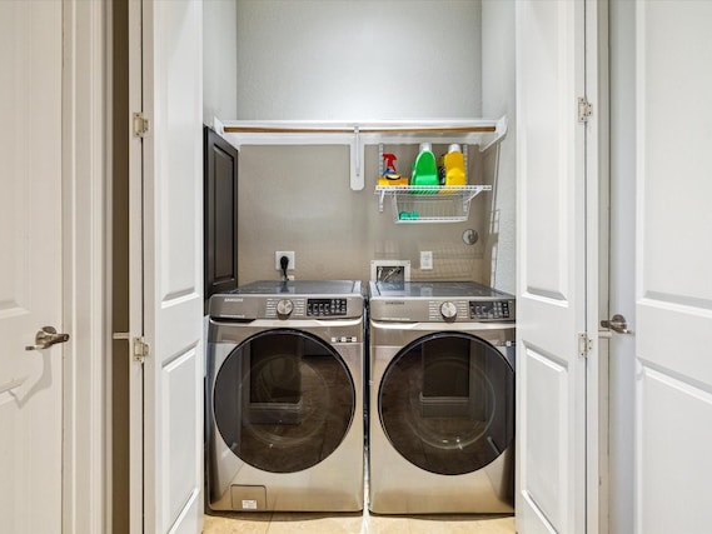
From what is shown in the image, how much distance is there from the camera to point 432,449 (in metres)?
1.66

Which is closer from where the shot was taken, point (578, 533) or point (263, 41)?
point (578, 533)

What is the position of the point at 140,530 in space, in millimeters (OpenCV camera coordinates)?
(-589, 724, 1154)

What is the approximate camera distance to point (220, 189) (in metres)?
2.01

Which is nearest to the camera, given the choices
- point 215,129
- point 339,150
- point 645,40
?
point 645,40

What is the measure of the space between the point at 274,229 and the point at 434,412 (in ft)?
4.41

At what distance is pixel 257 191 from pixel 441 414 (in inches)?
61.2

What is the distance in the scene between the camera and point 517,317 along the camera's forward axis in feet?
5.16

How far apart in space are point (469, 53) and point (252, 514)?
8.55ft

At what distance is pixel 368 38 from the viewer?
244 cm

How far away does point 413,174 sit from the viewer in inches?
85.2

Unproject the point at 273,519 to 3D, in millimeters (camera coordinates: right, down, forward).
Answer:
(-334, 1026, 1700)

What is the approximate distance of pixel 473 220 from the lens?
94.1 inches

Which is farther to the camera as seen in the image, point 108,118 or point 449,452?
point 449,452

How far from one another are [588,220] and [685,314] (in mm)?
356

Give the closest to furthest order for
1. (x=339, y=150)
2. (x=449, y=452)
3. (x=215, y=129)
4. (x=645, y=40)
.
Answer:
(x=645, y=40), (x=449, y=452), (x=215, y=129), (x=339, y=150)

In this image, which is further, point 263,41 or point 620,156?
point 263,41

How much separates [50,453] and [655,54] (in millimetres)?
1776

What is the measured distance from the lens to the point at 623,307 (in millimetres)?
1167

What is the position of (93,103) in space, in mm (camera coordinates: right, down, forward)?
(-679, -424, 1091)

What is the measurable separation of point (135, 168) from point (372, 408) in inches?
46.3

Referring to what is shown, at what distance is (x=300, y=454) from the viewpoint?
1.67 metres

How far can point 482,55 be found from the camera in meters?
2.39
